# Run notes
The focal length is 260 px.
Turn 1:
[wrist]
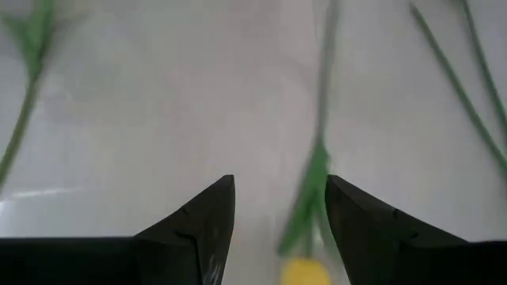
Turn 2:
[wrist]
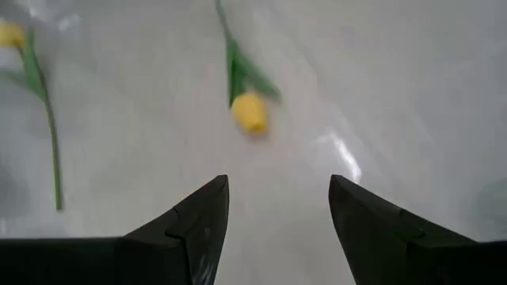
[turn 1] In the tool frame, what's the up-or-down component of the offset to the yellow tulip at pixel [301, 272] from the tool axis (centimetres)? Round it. down by 9 centimetres
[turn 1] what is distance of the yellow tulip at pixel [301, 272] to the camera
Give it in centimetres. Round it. 17 centimetres
